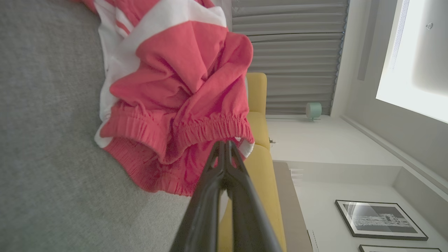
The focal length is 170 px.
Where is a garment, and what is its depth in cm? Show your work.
Location: (175, 107)
Endpoints: (100, 98), (246, 97)
Size in pixels = sqrt((246 - 100)**2 + (98 - 97)**2) = 146 px
Physical size ~ 11.5 cm
Distance from the camera = focal length * physical size / size in pixels = 170 * 11.5 / 146 = 13.4 cm
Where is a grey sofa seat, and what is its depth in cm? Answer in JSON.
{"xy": [77, 208], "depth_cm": 11.3}
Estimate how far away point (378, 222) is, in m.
1.470
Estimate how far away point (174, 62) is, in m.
0.125
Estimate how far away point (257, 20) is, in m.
3.203
